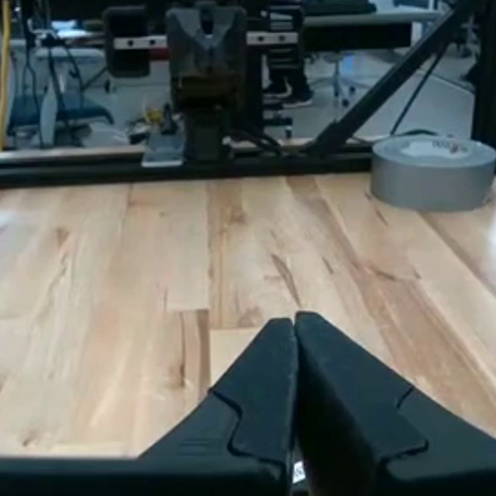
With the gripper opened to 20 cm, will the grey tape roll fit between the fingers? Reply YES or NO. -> YES
